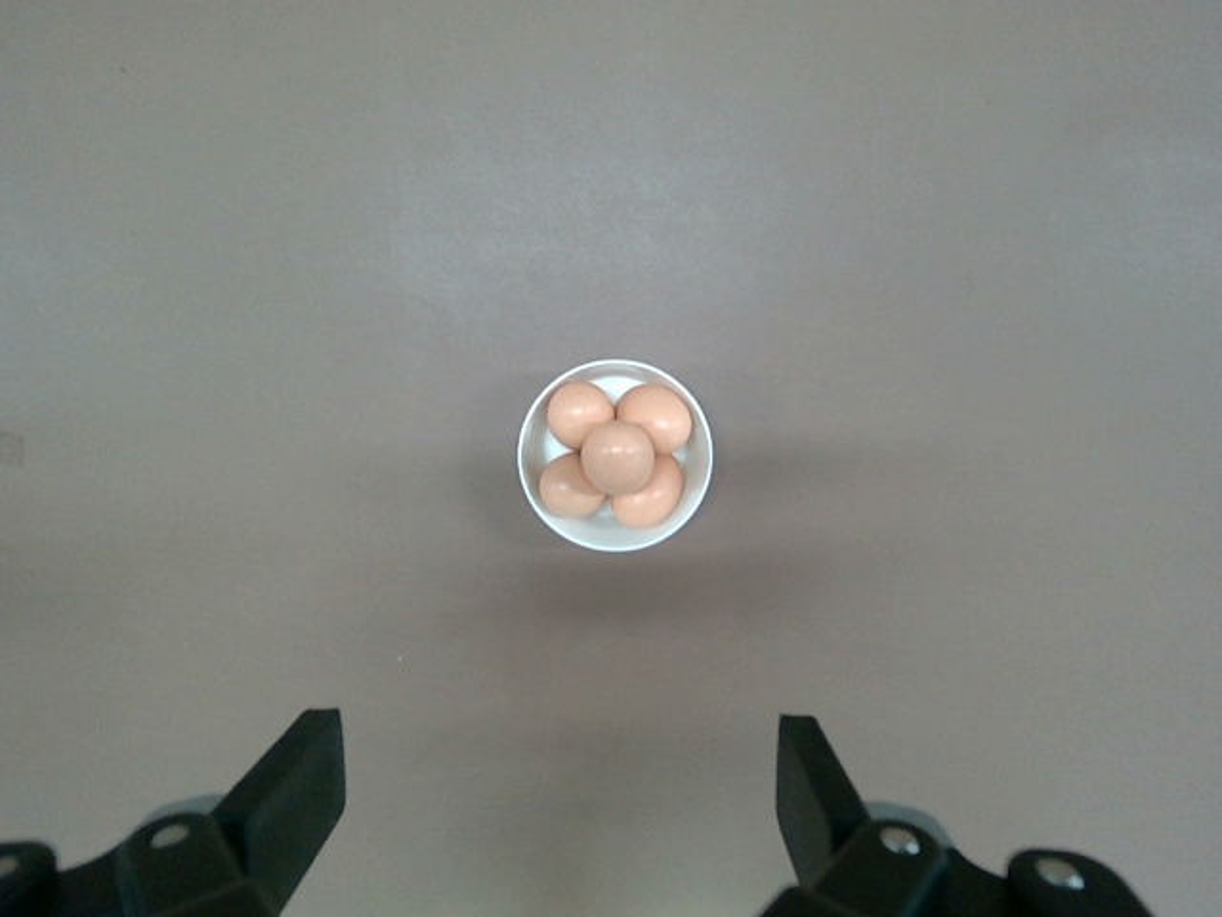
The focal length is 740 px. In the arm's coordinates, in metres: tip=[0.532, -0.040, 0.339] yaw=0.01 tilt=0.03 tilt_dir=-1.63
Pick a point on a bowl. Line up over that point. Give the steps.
Bowl: pixel (533, 459)
Where the gripper would land: (594, 488)
Offset right in the image: about -0.039 m
Offset up in the image: about 0.015 m
Image right, in the arm's axes = (cos(yaw), sin(yaw)) = (cos(0.01), sin(0.01)) = (1.000, 0.010)
Image up, in the arm's axes = (-sin(yaw), cos(yaw)) = (-0.010, 1.000)
Move = offset right * image right + offset up * image up = -0.039 * (1.000, 0.010) + 0.015 * (-0.010, 1.000) = (-0.039, 0.015) m
New position = tip + move = (0.532, -0.040) + (-0.039, 0.015) = (0.493, -0.025) m
Distance to move = sqrt((-0.039)^2 + 0.015^2) = 0.042 m
Already lined up (within 0.02 m)? 0.042 >= 0.02, so no
